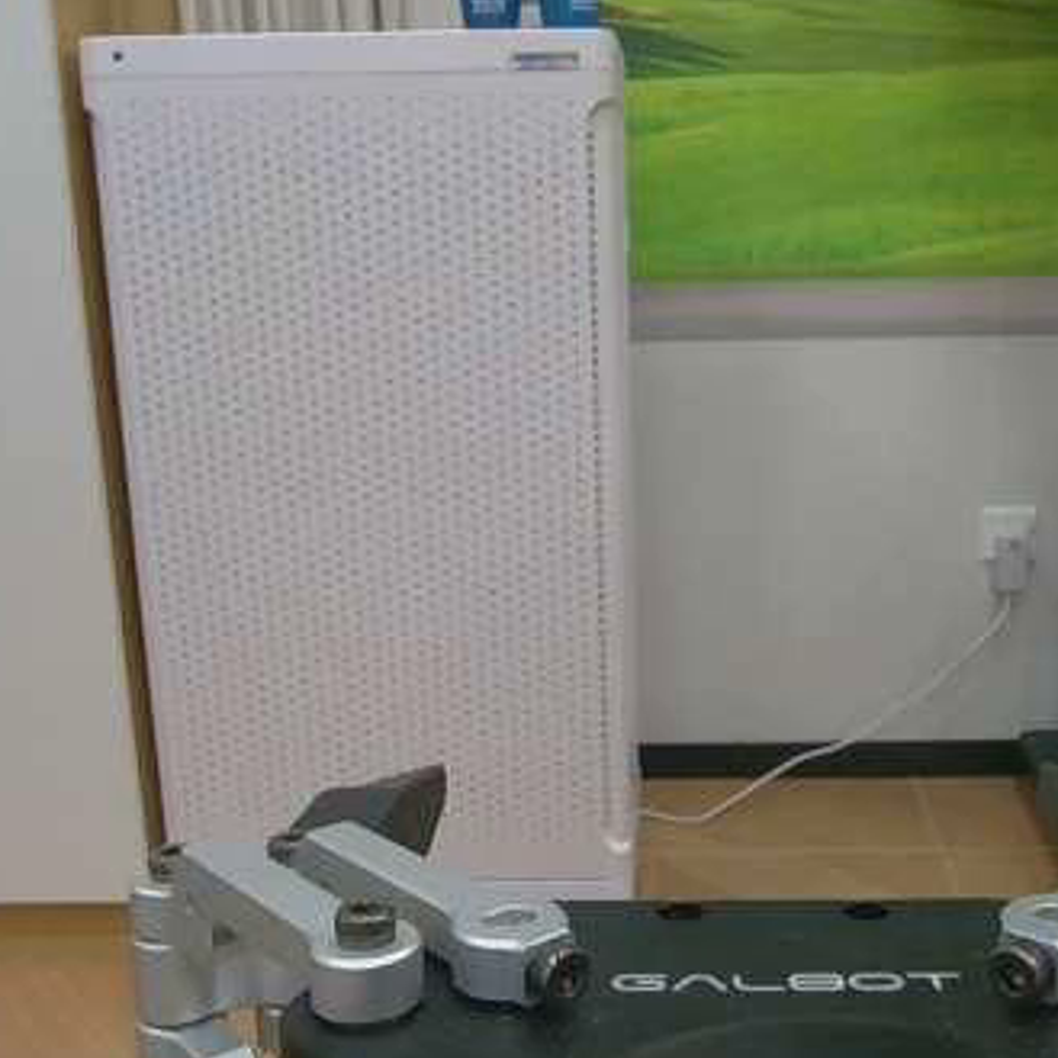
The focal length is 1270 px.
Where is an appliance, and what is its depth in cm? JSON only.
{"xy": [358, 451], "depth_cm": 140.1}
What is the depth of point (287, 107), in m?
1.319
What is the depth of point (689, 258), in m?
1.836
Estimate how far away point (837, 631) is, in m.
1.963
